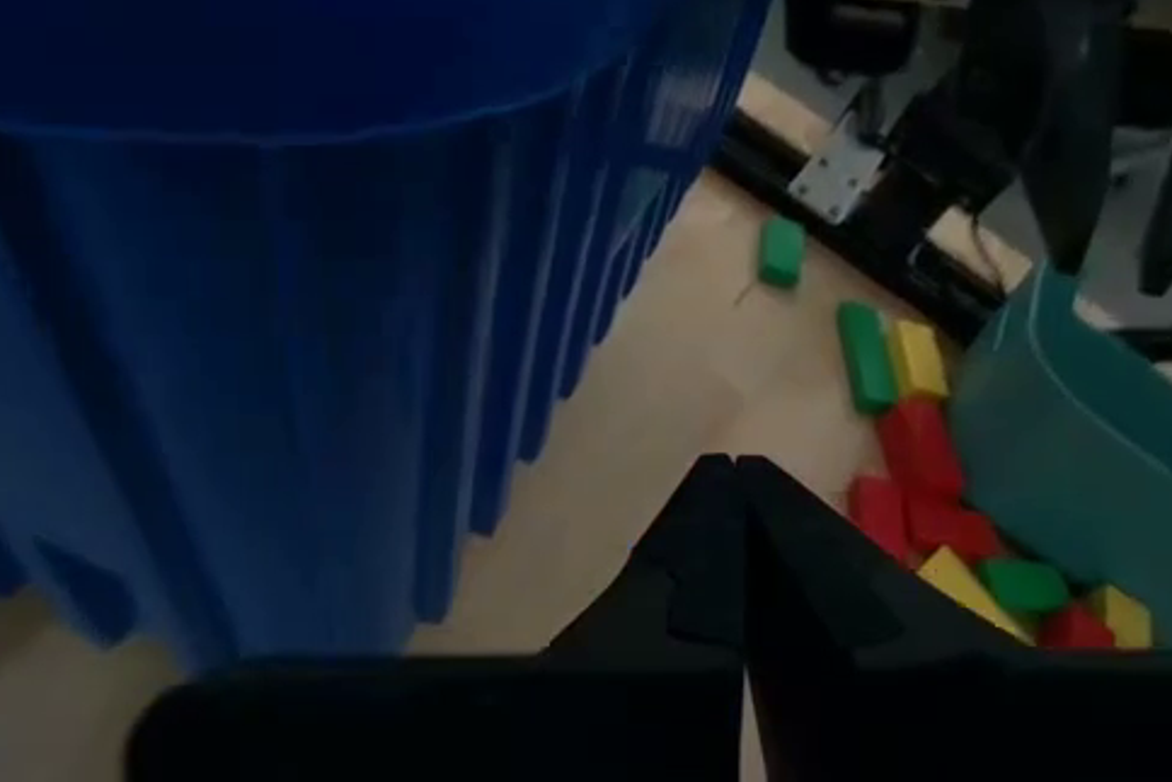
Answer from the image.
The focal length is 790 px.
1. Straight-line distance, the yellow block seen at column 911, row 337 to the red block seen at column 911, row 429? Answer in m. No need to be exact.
0.08 m
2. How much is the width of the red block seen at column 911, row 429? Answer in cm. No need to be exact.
4 cm
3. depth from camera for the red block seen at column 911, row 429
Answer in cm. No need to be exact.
50 cm
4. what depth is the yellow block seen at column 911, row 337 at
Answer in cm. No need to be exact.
56 cm
